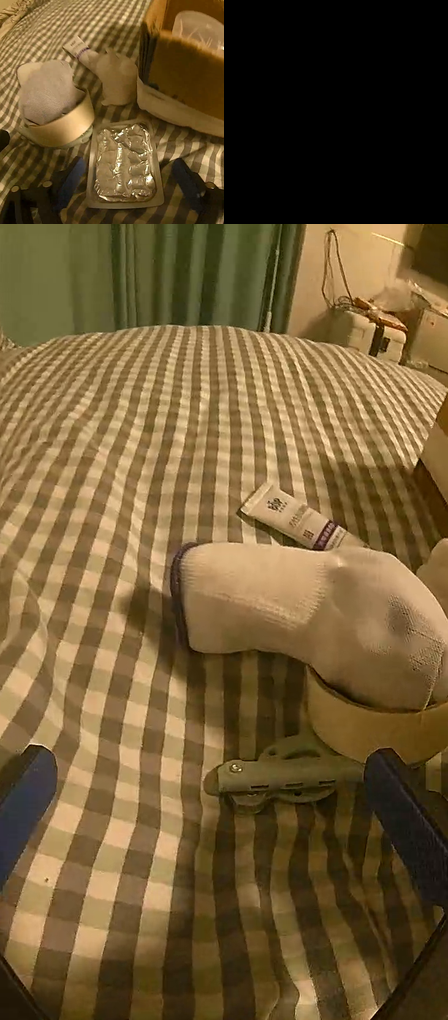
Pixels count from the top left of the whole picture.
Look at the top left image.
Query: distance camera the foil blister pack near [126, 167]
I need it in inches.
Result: 4 in
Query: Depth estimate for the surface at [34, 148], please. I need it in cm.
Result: 13 cm
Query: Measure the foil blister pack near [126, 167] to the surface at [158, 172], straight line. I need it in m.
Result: 0.03 m
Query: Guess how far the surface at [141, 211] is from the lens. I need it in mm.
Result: 84 mm
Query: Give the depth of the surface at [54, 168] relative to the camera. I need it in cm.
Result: 13 cm
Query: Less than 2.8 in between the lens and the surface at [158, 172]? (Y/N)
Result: N
